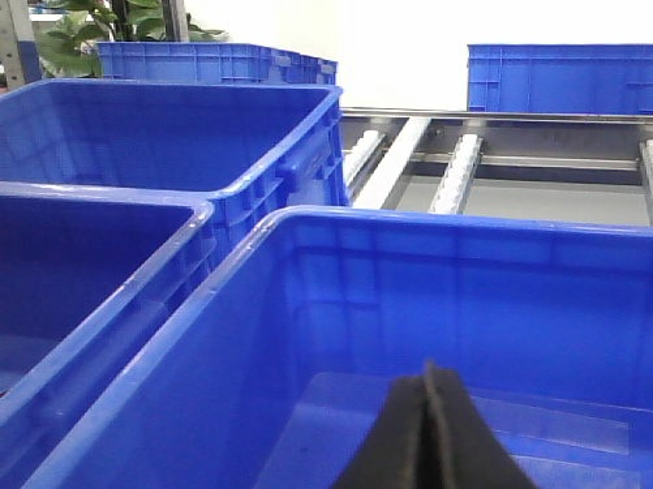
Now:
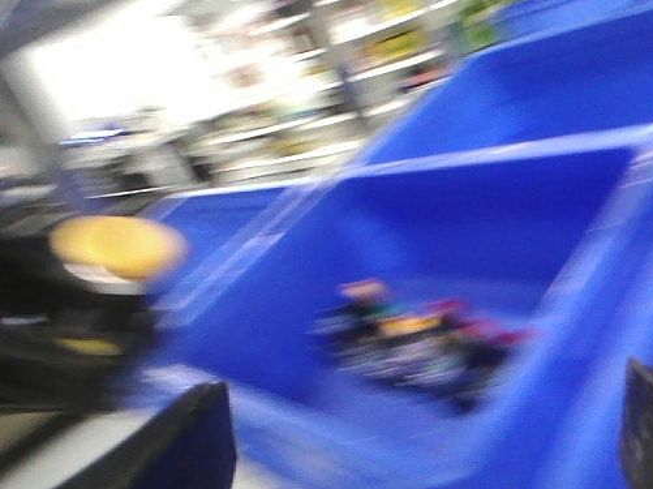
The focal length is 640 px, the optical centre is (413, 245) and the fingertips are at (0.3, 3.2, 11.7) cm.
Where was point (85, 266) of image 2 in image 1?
out of view
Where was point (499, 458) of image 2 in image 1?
out of view
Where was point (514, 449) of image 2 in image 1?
out of view
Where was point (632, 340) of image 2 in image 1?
[126, 392]
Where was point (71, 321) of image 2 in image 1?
out of view
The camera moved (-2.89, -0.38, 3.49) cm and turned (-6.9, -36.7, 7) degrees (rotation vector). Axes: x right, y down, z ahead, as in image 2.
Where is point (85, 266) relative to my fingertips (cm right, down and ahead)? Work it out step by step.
Match in image 1: out of view, so can't triangulate
Depth ≈ 24.5 cm
Right of the camera ≈ -12.4 cm
Down from the camera ≈ 0.8 cm
From the fingertips = (right, down, depth) - fingertips = (-12.4, 0.8, 24.5) - (0.3, 3.2, 11.7) = (-12.7, -2.4, 12.8) cm
Between the fingers? no
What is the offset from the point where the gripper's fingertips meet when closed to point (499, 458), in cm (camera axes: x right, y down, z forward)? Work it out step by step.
Match in image 1: out of view, so can't triangulate
Depth ≈ 33.1 cm
Right of the camera = (x - centre x) × depth / focal length = (499 - 413) × 33.1 / 640 = 4.4 cm
Down from the camera = (y - centre y) × depth / focal length = (458 - 245) × 33.1 / 640 = 11.0 cm
From the fingertips = (right, down, depth) - fingertips = (4.4, 11.0, 33.1) - (0.3, 3.2, 11.7) = (4.1, 7.8, 21.4) cm
Between the fingers? no
